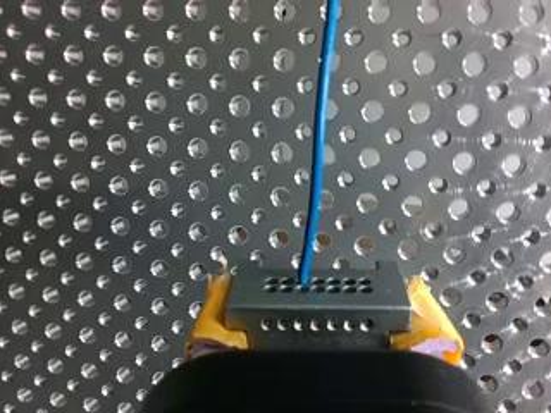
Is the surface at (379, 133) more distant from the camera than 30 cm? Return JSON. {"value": false}
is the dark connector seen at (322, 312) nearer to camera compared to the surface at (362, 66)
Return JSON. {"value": true}
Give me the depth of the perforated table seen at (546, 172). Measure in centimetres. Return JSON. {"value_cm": 21.2}
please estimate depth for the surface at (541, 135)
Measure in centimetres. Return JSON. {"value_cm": 21.0}
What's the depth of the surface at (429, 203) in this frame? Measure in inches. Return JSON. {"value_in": 8.9}
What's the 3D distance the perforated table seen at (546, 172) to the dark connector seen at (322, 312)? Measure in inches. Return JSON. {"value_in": 5.8}
